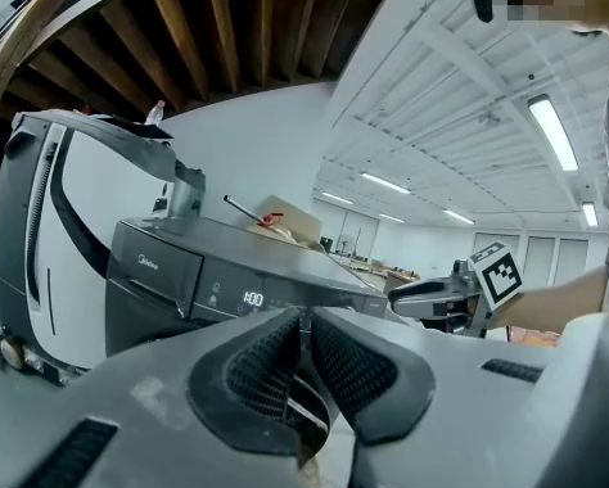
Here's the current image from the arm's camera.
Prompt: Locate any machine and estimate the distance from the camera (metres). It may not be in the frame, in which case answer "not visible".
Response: x=207, y=284, 0.3 m

